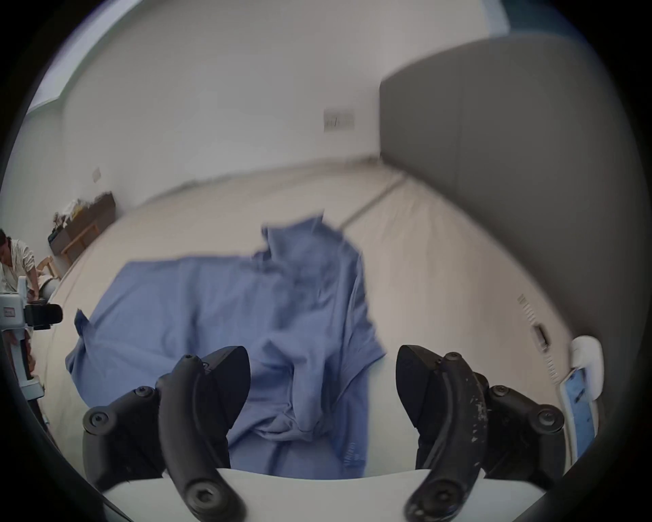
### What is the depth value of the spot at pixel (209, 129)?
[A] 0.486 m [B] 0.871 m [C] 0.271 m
[B] 0.871 m

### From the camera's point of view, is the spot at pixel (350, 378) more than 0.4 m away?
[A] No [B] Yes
[A] No

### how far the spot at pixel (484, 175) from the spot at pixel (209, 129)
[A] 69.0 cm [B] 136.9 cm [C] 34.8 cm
[B] 136.9 cm

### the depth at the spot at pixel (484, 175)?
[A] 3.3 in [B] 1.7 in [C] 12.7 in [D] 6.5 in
[C] 12.7 in

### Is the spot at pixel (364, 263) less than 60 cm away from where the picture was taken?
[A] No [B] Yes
[B] Yes

